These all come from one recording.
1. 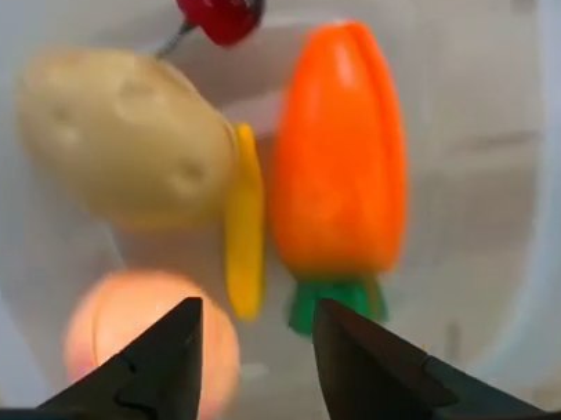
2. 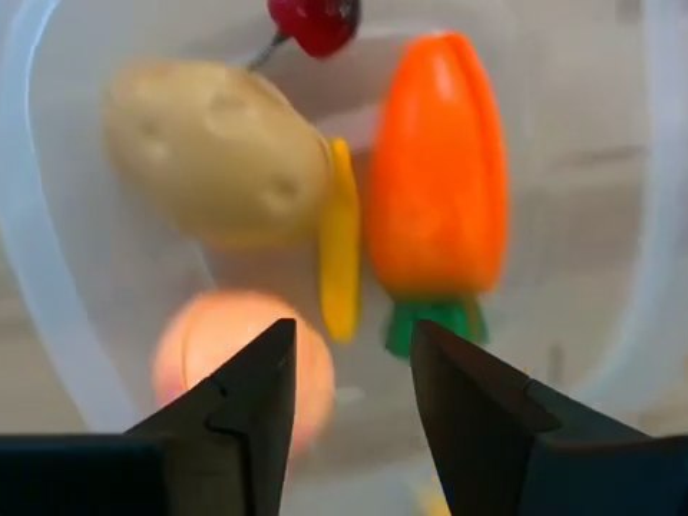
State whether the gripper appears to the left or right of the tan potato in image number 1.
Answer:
Right.
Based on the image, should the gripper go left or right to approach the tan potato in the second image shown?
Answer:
Left.
